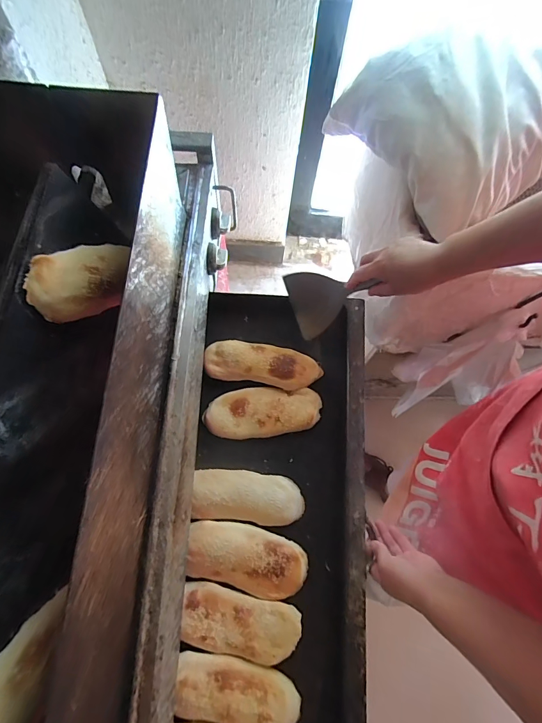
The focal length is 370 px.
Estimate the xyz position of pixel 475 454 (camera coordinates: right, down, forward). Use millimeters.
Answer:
(267, 122, 489)

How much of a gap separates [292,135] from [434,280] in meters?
0.689

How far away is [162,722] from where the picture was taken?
1.335 ft

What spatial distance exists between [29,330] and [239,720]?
0.551m

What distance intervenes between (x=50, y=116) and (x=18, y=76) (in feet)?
0.169

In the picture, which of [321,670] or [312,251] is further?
[312,251]

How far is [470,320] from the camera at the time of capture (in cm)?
66.4

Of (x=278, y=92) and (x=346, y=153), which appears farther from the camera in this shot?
(x=346, y=153)

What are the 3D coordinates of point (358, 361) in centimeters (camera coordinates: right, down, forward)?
(14.9, 0.0, 63.1)

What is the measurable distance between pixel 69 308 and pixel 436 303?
0.537 m

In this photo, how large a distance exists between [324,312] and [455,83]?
14.23 inches

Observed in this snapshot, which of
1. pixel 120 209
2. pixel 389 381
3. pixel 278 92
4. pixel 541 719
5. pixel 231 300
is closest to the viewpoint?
pixel 541 719

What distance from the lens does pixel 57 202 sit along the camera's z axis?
1.368 feet

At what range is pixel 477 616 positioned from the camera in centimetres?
37.4

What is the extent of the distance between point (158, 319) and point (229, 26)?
645 millimetres

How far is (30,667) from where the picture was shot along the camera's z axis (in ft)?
1.018

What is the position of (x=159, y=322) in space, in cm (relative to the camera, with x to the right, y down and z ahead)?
(-14.8, -5.2, 48.2)

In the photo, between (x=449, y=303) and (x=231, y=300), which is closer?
(x=449, y=303)

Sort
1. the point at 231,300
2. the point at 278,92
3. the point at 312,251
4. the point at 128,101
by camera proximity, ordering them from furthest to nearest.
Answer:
the point at 312,251
the point at 278,92
the point at 231,300
the point at 128,101

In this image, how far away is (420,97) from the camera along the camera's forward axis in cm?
51.9

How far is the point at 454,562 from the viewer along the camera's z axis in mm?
480

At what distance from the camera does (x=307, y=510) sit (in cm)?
58.9

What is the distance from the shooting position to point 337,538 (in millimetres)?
576
